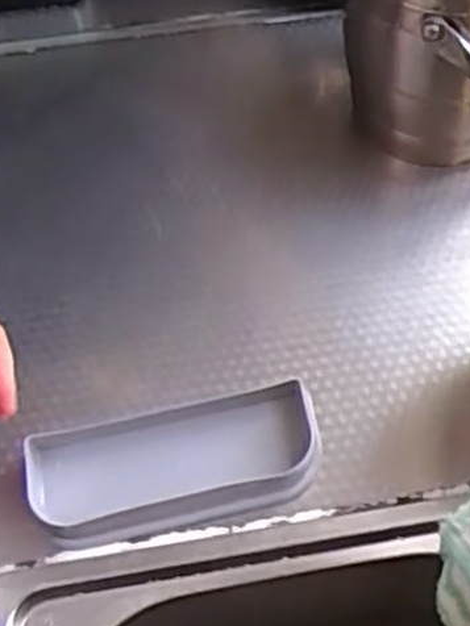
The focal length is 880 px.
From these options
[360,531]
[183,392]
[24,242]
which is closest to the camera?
[360,531]

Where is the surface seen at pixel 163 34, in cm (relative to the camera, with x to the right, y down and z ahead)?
(-6.8, -26.3, 82.3)

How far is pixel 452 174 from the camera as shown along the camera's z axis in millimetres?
712

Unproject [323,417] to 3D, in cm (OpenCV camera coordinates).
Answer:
(6.1, 7.1, 61.0)

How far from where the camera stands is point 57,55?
0.83 m

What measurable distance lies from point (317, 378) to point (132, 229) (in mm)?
200

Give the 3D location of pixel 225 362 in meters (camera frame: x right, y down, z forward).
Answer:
(-0.006, 0.035, 0.641)

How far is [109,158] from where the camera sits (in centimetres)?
75.6

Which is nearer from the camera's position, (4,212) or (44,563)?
(44,563)

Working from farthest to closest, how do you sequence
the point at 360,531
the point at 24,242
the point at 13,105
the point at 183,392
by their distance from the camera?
the point at 13,105
the point at 24,242
the point at 183,392
the point at 360,531

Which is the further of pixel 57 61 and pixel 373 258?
pixel 57 61

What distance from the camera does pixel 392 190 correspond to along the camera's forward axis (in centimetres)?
71.1

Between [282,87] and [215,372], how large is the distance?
316mm

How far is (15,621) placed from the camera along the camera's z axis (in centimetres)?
55.7

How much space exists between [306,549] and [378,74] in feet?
1.15

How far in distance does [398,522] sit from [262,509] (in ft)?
0.28

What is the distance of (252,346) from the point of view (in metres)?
0.64

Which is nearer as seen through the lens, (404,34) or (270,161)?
(404,34)

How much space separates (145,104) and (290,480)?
0.38m

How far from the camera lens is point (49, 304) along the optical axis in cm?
68.3

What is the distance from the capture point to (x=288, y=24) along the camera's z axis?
813 millimetres

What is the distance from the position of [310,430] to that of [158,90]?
400 millimetres

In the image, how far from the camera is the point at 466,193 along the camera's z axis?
0.70 meters
